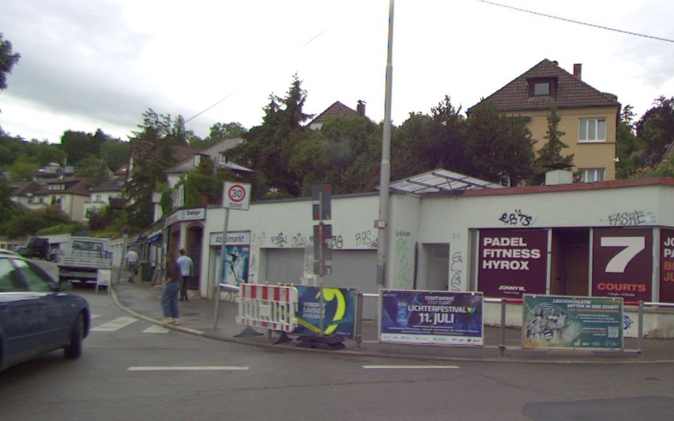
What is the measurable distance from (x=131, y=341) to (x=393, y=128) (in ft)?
54.1

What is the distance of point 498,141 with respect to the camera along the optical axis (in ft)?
67.4

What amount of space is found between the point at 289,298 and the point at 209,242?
41.5ft

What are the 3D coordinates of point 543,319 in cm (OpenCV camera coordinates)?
(362, 184, 969)

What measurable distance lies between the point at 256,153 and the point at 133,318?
61.2 ft

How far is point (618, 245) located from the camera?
505 inches

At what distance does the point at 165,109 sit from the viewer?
3086 inches

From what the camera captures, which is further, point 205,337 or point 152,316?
point 152,316

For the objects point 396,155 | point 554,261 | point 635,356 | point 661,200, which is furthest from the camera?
point 396,155

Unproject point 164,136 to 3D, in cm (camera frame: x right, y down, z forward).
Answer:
(-2097, -879, 7547)

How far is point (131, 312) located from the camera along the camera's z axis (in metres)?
15.4

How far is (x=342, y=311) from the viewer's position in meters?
10.6

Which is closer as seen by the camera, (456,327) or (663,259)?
(456,327)

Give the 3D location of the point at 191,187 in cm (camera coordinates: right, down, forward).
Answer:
(-591, -90, 2485)

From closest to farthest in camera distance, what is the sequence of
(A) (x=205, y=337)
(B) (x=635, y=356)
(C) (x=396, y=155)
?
(B) (x=635, y=356) → (A) (x=205, y=337) → (C) (x=396, y=155)

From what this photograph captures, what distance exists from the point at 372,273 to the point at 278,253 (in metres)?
4.56

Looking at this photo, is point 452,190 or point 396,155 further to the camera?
point 396,155

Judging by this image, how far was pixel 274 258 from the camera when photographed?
66.3 ft

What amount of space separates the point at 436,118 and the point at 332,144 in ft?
19.4

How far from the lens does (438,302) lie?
33.0 feet

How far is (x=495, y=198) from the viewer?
14987 millimetres

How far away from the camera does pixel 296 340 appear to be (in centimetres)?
1063

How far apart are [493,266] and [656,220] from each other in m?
4.20
